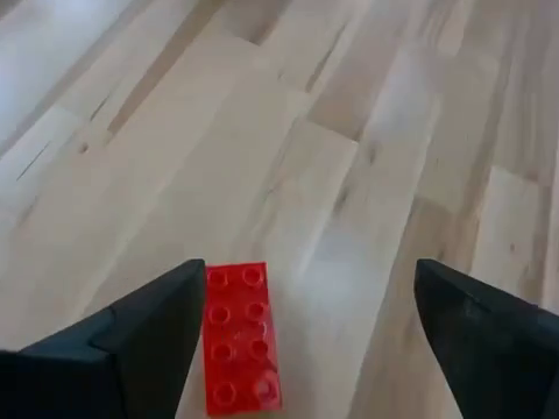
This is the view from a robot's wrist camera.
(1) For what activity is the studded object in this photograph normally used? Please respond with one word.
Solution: Building
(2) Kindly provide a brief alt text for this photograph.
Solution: Red toy brick between dark gripper fingers
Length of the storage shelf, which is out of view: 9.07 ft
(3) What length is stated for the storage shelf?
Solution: 9.07 ft
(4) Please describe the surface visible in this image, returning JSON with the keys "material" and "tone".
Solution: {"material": "wood", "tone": "light"}
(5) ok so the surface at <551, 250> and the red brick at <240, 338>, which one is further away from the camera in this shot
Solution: The surface at <551, 250> is the farther one.
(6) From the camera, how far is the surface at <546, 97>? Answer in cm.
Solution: Maybe 29.0 centimeters.
